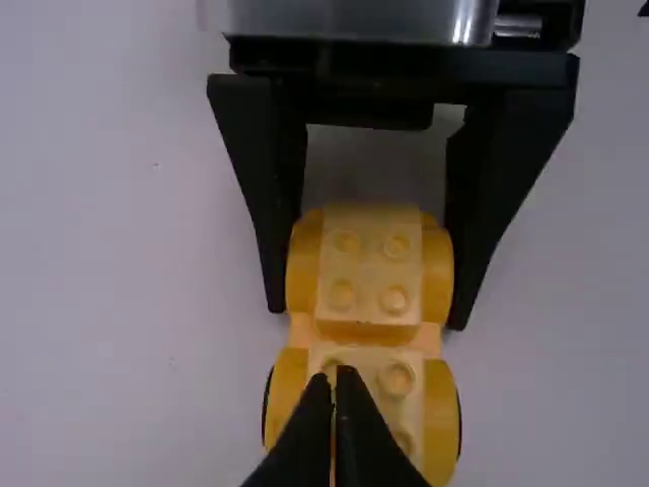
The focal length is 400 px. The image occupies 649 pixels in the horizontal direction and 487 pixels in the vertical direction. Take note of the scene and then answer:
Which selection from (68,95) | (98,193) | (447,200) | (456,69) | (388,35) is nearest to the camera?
(388,35)

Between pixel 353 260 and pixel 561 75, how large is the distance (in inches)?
2.94

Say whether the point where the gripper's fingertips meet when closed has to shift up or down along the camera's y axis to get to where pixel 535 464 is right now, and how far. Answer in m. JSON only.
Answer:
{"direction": "down", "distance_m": 0.040}

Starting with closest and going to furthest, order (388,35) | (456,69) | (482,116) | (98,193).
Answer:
1. (388,35)
2. (456,69)
3. (482,116)
4. (98,193)

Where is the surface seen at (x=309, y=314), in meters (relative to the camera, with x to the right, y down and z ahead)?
(-0.008, 0.021, 0.128)

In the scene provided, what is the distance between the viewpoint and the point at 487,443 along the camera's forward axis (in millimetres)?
137

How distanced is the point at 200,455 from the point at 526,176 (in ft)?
0.463

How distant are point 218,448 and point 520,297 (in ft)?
0.418

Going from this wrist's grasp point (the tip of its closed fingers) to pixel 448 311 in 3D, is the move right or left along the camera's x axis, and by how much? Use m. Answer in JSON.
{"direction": "right", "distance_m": 0.040}

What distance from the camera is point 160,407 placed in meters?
0.145

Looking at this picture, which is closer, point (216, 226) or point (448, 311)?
point (448, 311)

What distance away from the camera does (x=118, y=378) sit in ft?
0.491

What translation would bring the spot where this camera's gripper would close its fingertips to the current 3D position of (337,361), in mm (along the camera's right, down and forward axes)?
(1, -2, 16)

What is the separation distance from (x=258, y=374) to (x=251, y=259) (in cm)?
4.7

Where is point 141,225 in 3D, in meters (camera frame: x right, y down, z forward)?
(-0.085, -0.010, 0.175)

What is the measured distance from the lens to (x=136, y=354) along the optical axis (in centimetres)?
15.3

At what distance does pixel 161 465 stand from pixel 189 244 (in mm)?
85

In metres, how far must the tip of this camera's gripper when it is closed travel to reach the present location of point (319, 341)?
0.028

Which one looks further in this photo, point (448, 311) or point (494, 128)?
point (448, 311)

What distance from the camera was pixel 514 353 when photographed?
0.149 m

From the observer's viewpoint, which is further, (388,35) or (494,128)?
(494,128)

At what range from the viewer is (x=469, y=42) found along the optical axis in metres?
0.075

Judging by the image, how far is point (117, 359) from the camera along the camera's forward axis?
0.500ft

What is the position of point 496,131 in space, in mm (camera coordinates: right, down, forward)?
(45, -32, 108)

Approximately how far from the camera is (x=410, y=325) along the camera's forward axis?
0.379 feet

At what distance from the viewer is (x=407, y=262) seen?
0.401 ft

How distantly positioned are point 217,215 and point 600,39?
21.8 centimetres
